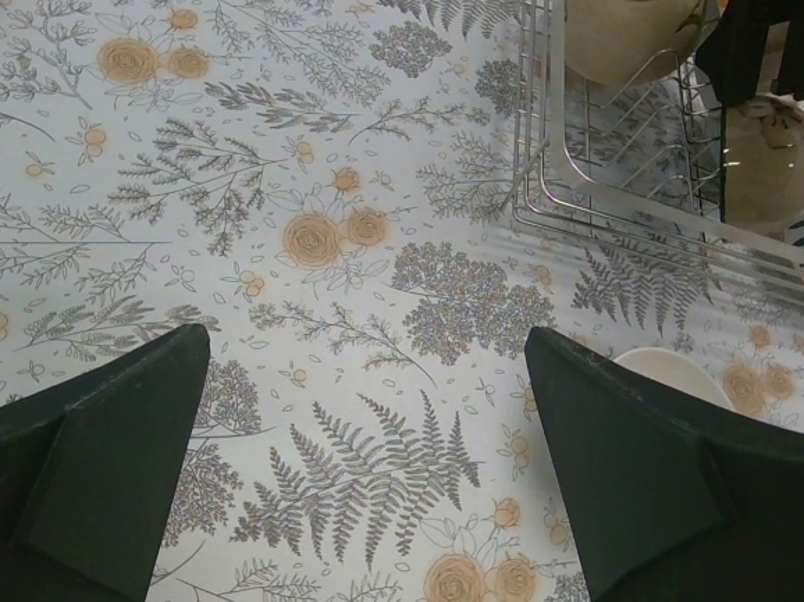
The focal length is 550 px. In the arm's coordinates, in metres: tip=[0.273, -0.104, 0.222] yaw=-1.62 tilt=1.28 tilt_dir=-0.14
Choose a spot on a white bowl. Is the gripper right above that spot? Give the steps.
White bowl: at (665, 366)
Spot straight below the gripper: (267, 424)
Offset right in the picture: about 0.246 m
Offset up in the picture: about 0.040 m
Picture right, in the arm's axes = (cos(yaw), sin(yaw)) = (cos(-1.62), sin(-1.62)) = (-0.049, -0.999)
Picture up, in the arm's axes = (-sin(yaw), cos(yaw)) = (0.999, -0.049)
Move = offset right * picture right + offset up * picture up = 0.246 * (-0.049, -0.999) + 0.040 * (0.999, -0.049) = (0.028, -0.248) m
Goal = tip + move = (0.273, -0.104) + (0.028, -0.248) = (0.301, -0.352) m
Distance to move = sqrt(0.028^2 + (-0.248)^2) = 0.250 m
Lined up (within 0.02 m)? 0.250 >= 0.02, so no
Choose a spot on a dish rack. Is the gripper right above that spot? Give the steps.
Dish rack: at (619, 171)
Spot straight below the gripper: (267, 424)
Offset right in the picture: about 0.287 m
Offset up in the picture: about 0.226 m
Picture right, in the arm's axes = (cos(yaw), sin(yaw)) = (cos(-1.62), sin(-1.62)) = (-0.049, -0.999)
Picture up, in the arm's axes = (-sin(yaw), cos(yaw)) = (0.999, -0.049)
Move = offset right * picture right + offset up * picture up = 0.287 * (-0.049, -0.999) + 0.226 * (0.999, -0.049) = (0.212, -0.298) m
Goal = tip + move = (0.273, -0.104) + (0.212, -0.298) = (0.485, -0.402) m
Distance to move = sqrt(0.212^2 + (-0.298)^2) = 0.366 m
Lined up (within 0.02 m)? 0.366 >= 0.02, so no
